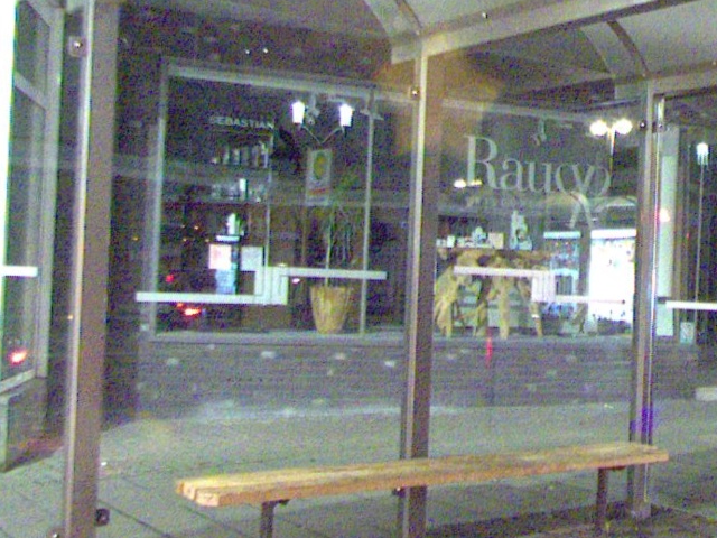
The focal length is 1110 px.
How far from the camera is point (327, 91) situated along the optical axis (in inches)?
390

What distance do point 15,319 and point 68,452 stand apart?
4.07 ft

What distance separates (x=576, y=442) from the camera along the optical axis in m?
8.05

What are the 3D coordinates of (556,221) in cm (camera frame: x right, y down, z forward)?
(270, -62, 1487)

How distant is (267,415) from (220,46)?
2885 mm

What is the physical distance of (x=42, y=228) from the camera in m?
8.43

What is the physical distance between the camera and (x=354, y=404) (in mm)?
9540

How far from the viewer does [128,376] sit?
9047 millimetres

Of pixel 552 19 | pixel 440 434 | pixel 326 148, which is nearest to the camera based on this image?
pixel 552 19

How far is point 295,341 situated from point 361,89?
2.24m

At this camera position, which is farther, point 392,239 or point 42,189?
point 392,239

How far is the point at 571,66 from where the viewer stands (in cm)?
1005

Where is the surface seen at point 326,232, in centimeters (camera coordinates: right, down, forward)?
(-49, -60, 1943)

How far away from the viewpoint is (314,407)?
372 inches

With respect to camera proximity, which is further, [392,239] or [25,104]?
[392,239]

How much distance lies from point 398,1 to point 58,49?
416cm

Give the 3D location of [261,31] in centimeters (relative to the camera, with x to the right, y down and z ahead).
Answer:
(-75, -187, 934)

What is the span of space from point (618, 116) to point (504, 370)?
2.72 meters

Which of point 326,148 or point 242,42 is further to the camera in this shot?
point 326,148

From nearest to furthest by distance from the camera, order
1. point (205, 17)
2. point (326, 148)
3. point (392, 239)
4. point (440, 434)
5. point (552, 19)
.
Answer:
point (552, 19), point (440, 434), point (205, 17), point (392, 239), point (326, 148)

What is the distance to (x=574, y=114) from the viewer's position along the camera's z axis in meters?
10.6

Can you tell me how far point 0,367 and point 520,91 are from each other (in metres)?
4.78

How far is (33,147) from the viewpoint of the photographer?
27.8 feet
